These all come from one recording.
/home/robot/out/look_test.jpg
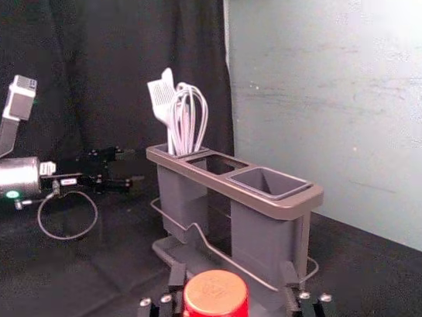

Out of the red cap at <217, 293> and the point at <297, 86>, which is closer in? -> the red cap at <217, 293>
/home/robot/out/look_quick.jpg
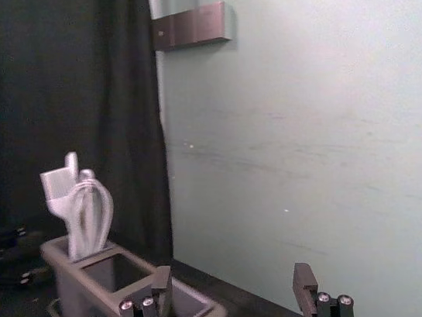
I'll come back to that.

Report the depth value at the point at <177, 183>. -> 102.1 cm
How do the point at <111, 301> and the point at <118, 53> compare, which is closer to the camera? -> the point at <111, 301>
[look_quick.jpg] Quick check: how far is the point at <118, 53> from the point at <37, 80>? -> 23.7 cm
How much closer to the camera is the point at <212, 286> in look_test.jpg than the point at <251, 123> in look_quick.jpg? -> 66.4 cm
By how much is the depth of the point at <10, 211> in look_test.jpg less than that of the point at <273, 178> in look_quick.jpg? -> 20.3 cm
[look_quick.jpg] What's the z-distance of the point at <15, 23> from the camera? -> 75.5 cm
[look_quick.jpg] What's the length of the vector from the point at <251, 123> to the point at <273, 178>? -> 15.4 cm
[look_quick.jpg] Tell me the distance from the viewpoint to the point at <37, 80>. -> 80.7 cm
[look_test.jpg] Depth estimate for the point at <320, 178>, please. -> 86.7 cm
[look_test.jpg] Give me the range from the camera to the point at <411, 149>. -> 67.8 cm
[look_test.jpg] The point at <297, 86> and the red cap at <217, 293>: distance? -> 80.0 cm
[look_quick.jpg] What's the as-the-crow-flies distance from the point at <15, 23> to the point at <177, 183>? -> 62.0 cm
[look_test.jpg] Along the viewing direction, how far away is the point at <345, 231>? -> 49.1 cm
